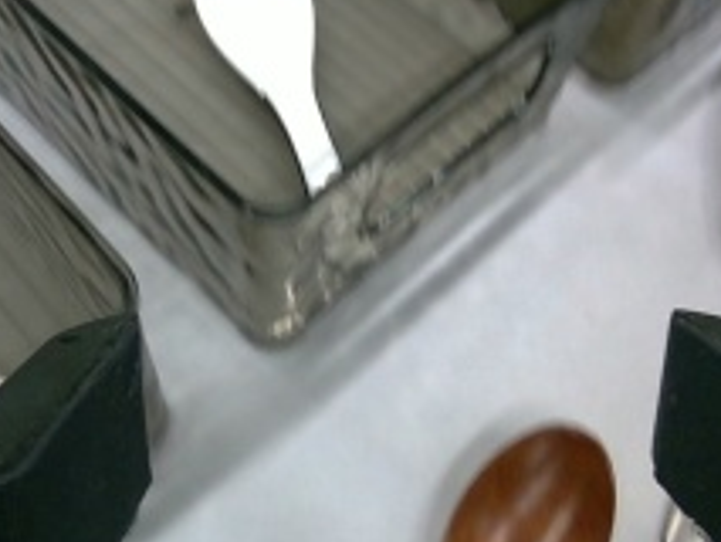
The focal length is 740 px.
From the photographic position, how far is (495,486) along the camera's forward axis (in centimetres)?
19.9

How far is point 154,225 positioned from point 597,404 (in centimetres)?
14.9

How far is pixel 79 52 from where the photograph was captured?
0.177 meters

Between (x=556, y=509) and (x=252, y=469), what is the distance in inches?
3.35

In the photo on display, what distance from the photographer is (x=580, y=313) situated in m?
0.247

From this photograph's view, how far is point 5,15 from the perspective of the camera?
0.651 ft

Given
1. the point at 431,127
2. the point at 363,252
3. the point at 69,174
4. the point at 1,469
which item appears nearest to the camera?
the point at 1,469

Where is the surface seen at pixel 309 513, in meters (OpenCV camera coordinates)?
(-0.014, 0.068, 0.204)

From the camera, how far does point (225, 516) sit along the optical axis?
0.200 m

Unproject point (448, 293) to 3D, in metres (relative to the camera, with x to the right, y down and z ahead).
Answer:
(0.029, 0.007, 0.245)

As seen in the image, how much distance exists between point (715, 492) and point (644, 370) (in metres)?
0.157

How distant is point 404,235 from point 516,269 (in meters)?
0.042

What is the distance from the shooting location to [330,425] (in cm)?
21.7

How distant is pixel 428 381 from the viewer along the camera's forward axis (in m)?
0.228

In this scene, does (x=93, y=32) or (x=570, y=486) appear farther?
(x=93, y=32)

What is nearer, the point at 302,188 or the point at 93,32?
the point at 302,188

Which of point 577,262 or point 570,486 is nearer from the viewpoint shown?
point 570,486

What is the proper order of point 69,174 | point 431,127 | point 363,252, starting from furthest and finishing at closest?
1. point 69,174
2. point 363,252
3. point 431,127

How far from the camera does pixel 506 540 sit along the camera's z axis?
191 millimetres

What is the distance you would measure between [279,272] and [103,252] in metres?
0.046

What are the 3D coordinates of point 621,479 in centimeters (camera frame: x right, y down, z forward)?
(7.8, 6.3, 22.0)

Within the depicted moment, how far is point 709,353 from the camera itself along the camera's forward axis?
9.0 cm

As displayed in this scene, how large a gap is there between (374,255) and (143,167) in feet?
0.247
